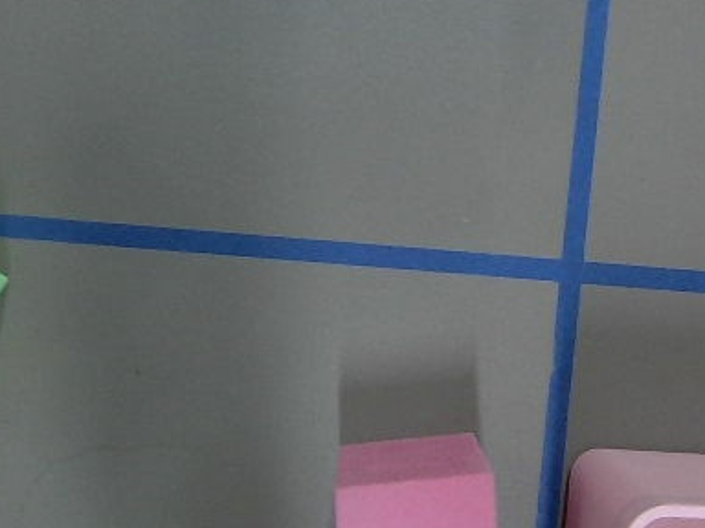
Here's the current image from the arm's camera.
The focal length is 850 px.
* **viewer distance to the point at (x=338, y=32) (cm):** 36.9
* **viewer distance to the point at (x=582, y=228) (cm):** 37.4
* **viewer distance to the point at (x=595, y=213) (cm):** 37.4
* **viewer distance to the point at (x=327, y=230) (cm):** 37.5
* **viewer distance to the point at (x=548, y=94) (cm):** 37.1
